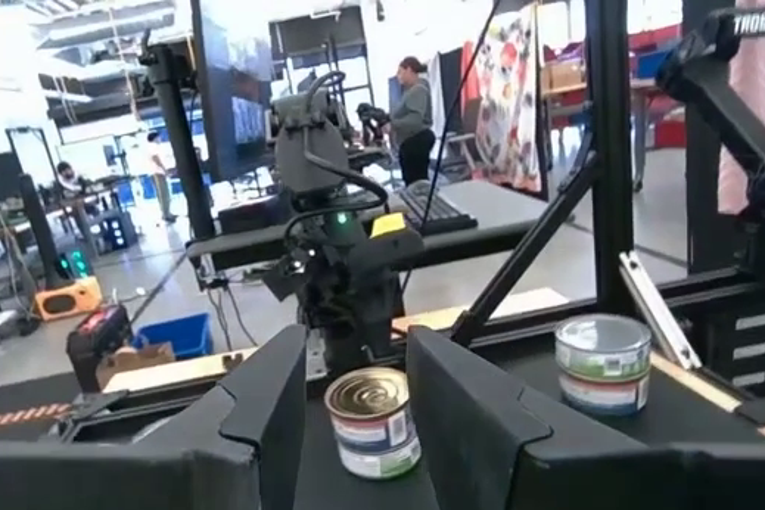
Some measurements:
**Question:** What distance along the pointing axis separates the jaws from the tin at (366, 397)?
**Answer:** 29.6 cm.

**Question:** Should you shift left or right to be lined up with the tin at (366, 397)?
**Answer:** Right.

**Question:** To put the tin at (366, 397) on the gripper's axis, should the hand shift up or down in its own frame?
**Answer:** Down.

